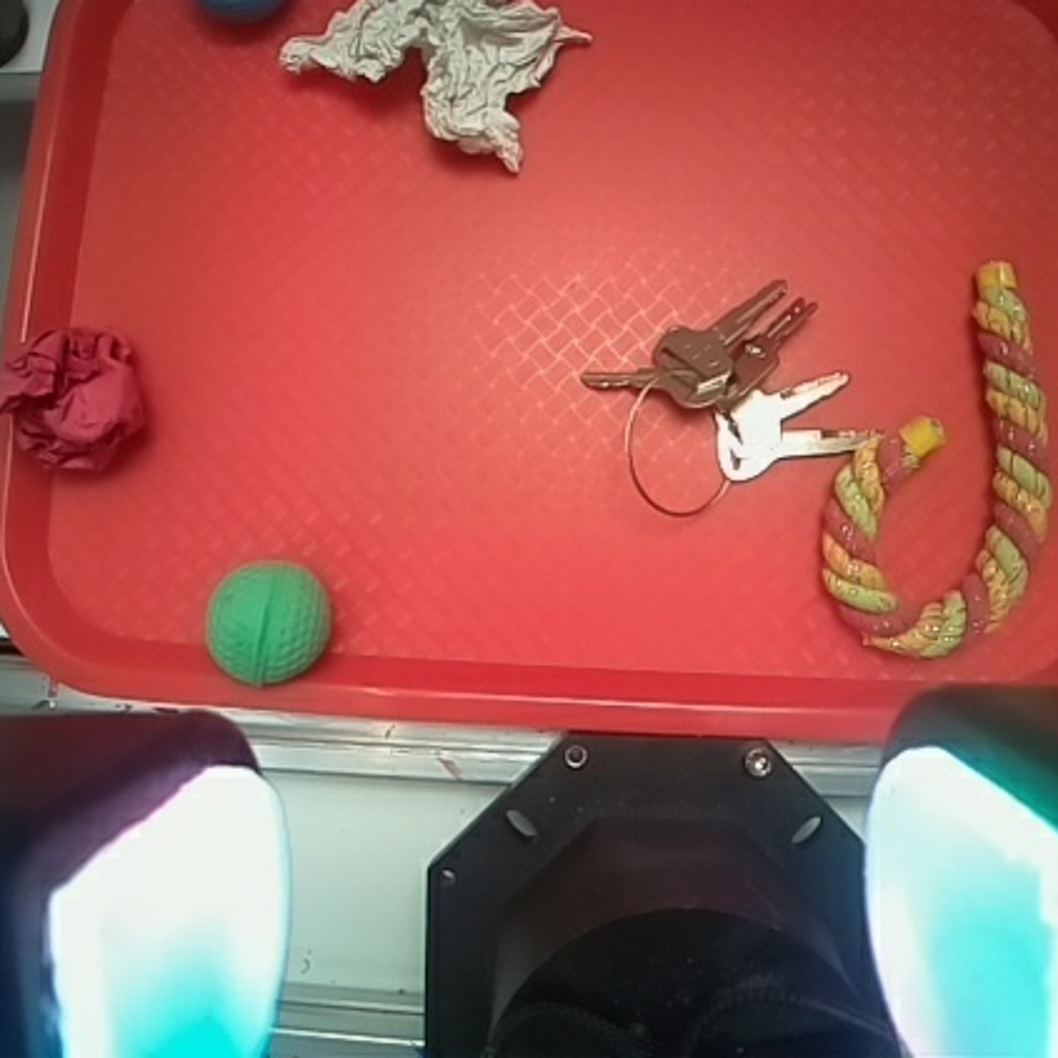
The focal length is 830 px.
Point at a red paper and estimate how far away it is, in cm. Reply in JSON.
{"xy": [66, 401], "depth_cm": 27.2}
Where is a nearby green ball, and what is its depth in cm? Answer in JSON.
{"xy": [263, 621], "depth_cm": 26.5}
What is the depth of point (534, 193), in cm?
30.3
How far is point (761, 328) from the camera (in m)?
0.29
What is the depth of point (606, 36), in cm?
30.7
